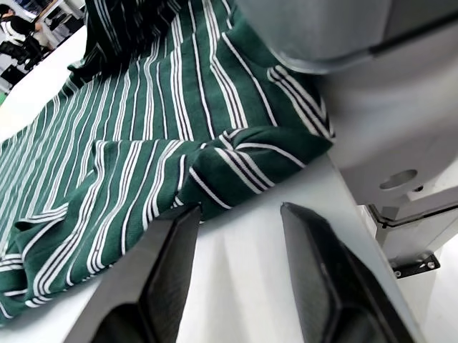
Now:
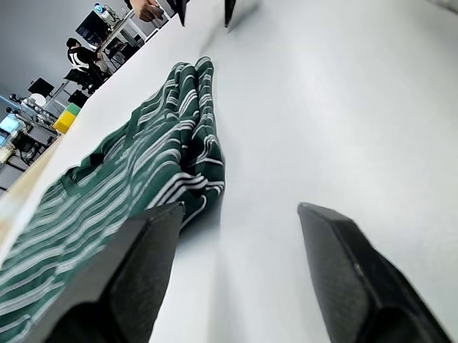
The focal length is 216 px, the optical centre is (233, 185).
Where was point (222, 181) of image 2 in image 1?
moved
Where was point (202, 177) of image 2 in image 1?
moved
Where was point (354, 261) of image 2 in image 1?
on the gripper
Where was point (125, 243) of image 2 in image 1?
on the gripper
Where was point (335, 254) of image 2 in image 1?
on the gripper
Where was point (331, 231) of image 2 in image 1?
on the gripper
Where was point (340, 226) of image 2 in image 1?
on the gripper
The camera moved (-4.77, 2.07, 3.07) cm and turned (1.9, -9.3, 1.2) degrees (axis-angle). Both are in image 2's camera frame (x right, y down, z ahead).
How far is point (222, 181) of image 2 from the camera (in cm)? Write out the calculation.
In image 1: it moved, so can't triangulate
Depth by eye ≈ 16.4 cm
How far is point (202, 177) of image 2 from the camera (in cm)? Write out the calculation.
In image 1: it moved, so can't triangulate
Depth by eye ≈ 15.8 cm
